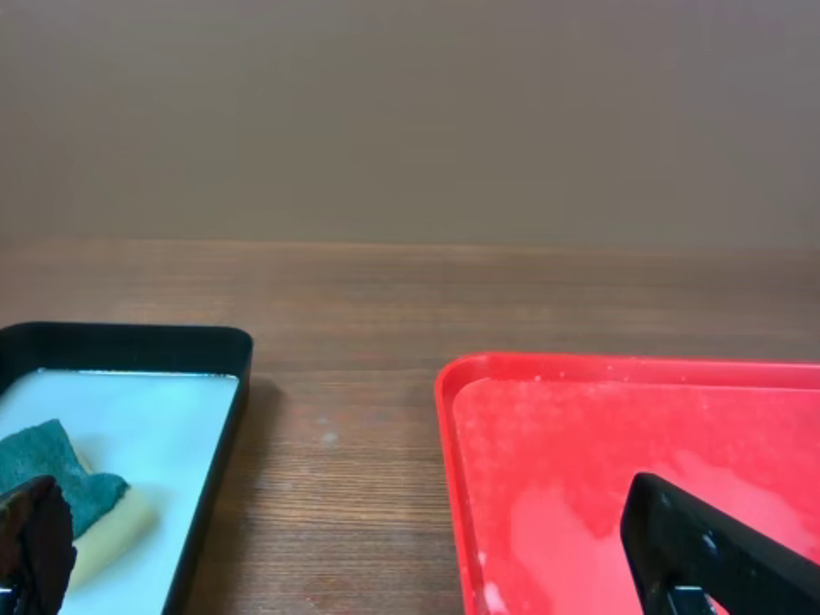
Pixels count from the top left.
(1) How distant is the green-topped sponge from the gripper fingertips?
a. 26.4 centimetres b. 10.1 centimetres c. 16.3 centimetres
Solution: a.
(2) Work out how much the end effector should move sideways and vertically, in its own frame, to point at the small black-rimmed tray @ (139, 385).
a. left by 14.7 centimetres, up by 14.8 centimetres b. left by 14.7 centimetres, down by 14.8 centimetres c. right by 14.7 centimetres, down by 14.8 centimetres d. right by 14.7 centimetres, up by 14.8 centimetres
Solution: b.
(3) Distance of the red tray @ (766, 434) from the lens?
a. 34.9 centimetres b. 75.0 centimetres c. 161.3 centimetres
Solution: a.
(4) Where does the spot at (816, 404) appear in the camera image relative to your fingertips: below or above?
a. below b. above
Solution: b.
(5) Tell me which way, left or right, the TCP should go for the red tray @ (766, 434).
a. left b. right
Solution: b.
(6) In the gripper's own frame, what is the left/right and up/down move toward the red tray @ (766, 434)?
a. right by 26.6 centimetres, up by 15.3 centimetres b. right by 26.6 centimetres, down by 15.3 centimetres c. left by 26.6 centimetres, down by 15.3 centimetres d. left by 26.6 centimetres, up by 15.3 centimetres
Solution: b.
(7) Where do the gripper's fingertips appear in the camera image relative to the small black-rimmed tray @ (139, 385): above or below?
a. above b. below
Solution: b.
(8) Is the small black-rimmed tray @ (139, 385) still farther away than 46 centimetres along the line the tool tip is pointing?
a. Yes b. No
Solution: b.
